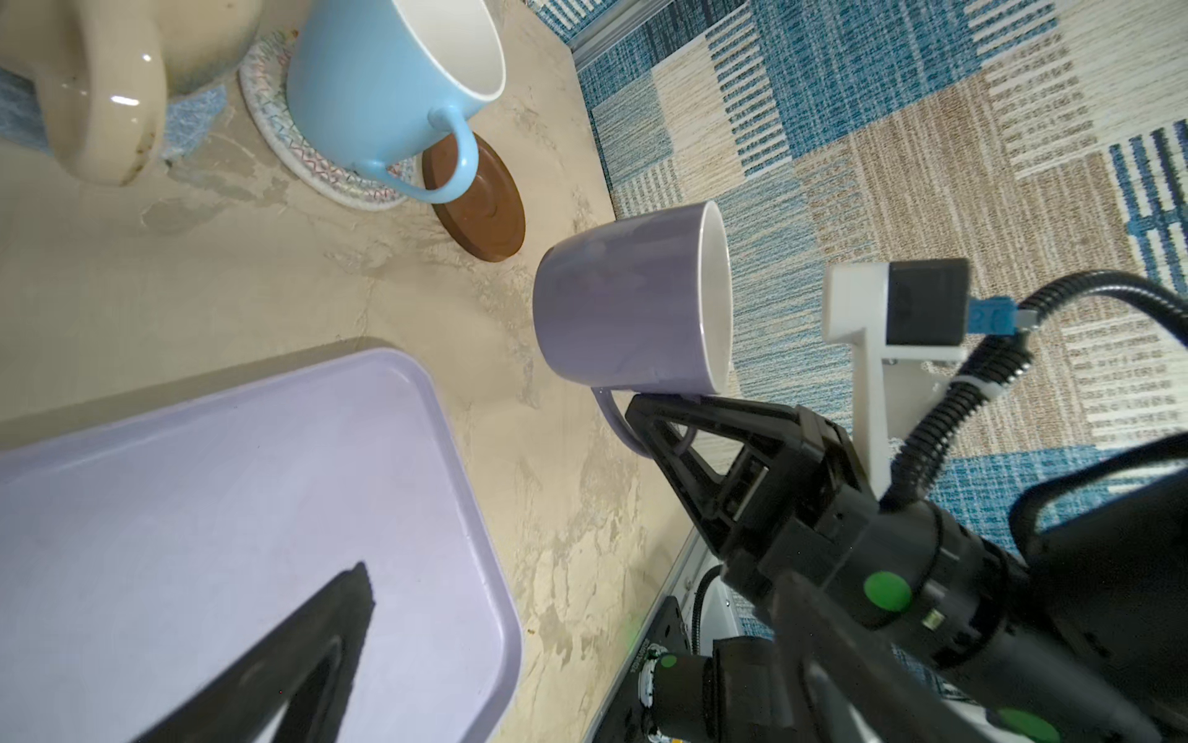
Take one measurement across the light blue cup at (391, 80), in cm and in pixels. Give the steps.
Physical size ≈ 9.5 cm
Edges: (296, 49), (480, 109)
Size in pixels = sqrt((480 - 296)^2 + (109 - 49)^2) = 194 px
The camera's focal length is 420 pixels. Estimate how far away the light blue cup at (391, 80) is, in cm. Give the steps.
Distance from the camera = focal length * physical size / size in pixels = 420 * 9.5 / 194 = 20.6 cm
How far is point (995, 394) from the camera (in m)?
0.156
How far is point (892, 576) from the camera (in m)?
0.163
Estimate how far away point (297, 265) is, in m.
0.227
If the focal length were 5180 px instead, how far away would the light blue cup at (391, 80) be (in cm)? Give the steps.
Distance from the camera = focal length * physical size / size in pixels = 5180 * 9.5 / 194 = 253.7 cm
